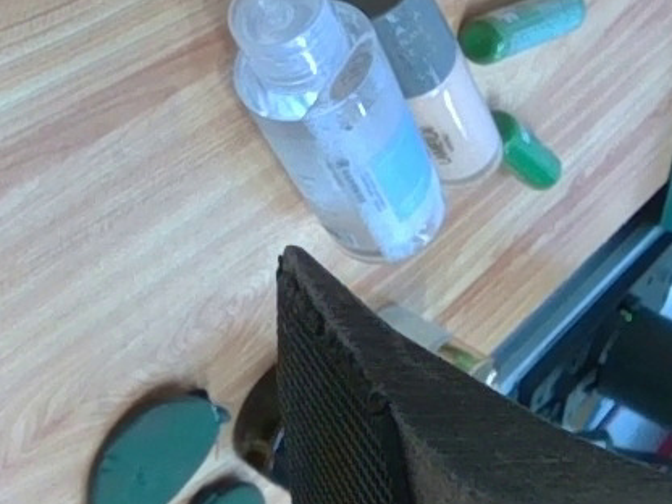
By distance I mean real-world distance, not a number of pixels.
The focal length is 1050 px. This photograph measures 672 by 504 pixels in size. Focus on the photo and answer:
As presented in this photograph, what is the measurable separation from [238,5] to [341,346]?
18.2 centimetres

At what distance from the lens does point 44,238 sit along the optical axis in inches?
10.46

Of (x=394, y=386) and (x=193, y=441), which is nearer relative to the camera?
(x=394, y=386)

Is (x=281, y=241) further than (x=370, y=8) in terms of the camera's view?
Yes

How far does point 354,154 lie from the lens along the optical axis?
30.1 cm

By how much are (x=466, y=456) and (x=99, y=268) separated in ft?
0.722

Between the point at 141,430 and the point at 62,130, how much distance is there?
0.116 metres

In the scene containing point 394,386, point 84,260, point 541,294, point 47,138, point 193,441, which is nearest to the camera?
point 394,386

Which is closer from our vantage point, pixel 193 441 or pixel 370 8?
pixel 370 8

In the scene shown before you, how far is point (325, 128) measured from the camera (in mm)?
287

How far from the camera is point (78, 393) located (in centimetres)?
30.7

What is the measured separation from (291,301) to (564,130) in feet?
1.391

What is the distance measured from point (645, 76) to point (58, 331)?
41.1cm

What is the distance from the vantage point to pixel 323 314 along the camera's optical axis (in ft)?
0.388

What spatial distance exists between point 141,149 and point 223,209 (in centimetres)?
5.1

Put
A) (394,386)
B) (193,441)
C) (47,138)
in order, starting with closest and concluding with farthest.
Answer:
1. (394,386)
2. (47,138)
3. (193,441)

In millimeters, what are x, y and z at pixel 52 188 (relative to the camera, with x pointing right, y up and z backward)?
(-72, 16, -260)

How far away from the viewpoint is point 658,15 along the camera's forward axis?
1.885 feet

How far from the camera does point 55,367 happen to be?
0.293 meters

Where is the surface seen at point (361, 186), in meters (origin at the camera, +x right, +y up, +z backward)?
(0.006, 0.020, -0.315)

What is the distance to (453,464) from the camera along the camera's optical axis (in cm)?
8.0

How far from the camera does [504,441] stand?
8.8 centimetres

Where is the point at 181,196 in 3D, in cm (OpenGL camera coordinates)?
(-4.6, 1.6, -30.6)
